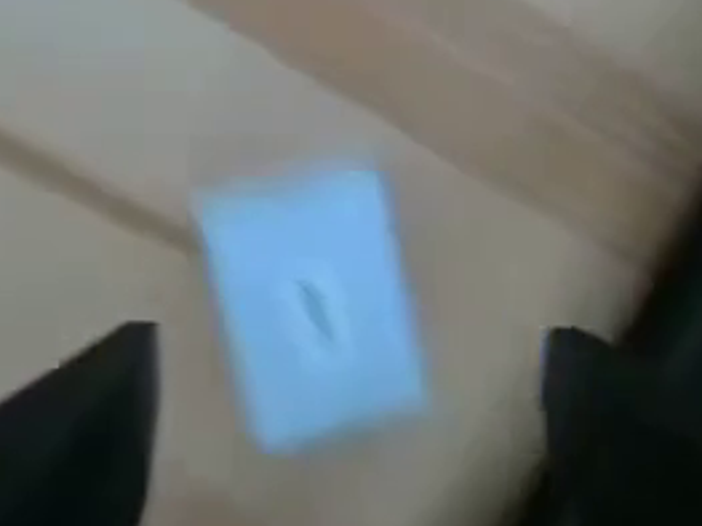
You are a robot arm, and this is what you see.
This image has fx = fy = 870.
Q: Please report the distance between the lens and the pale blue-white block at (313, 308). A rough figure will do.
A: 186 millimeters
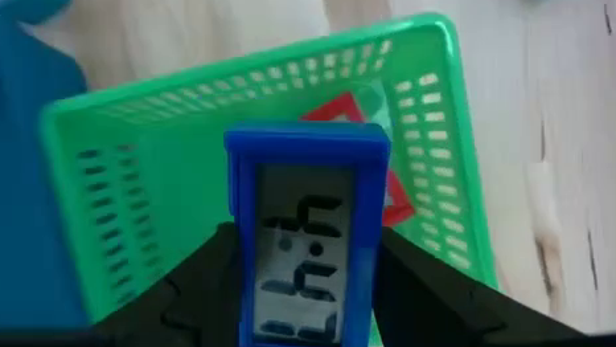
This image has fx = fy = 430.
Q: Please report the distance between the lens and the spot at (600, 260). A rough figure will do.
A: 213 millimeters
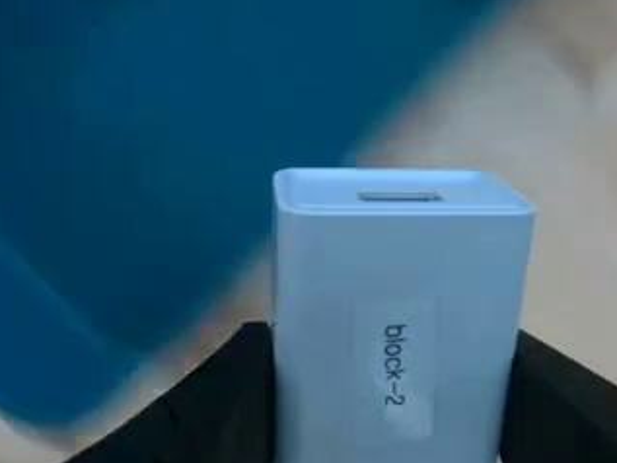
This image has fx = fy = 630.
Q: Please report the distance between the lens and the white plug-like block at (398, 312). A rough figure will do.
A: 87 millimeters
